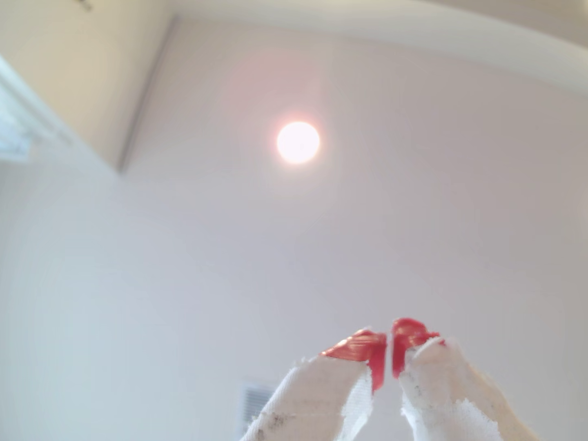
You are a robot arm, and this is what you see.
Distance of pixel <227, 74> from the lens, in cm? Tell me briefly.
Around 118.9 cm.
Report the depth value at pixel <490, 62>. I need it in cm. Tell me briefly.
115.5 cm from the camera.
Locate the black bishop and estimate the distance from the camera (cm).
There isn't a black bishop in this view.
